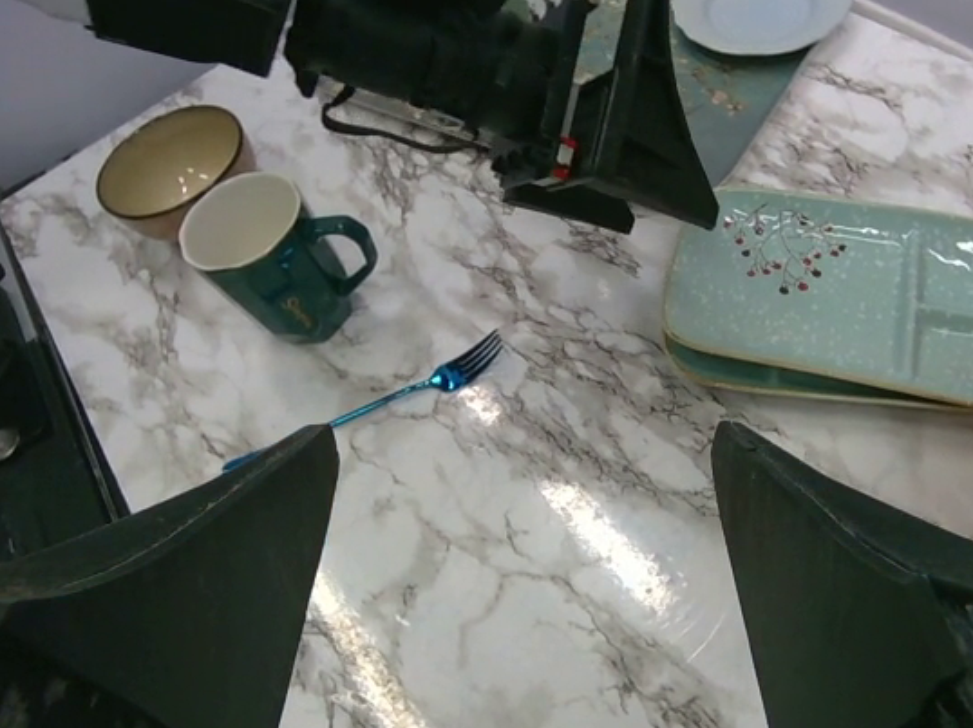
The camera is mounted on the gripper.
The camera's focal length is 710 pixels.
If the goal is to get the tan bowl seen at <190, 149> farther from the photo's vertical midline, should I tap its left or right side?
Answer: Right
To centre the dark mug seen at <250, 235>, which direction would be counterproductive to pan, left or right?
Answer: Right
